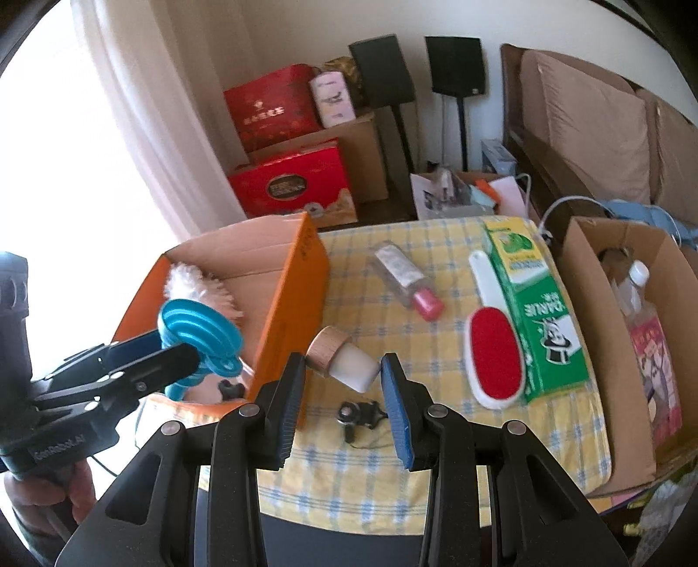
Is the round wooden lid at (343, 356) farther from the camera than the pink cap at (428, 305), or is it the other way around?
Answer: That's the pink cap.
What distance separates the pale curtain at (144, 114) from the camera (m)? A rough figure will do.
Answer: The pale curtain at (144, 114) sits about 0.34 m away.
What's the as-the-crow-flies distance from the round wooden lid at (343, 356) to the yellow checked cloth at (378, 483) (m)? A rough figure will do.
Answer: About 0.16 m, straight-line.
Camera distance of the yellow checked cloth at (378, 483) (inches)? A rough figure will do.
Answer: Estimated at 7 in.
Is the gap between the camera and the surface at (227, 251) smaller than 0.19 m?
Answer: no
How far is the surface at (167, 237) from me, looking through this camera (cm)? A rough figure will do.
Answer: Approximately 43 cm.
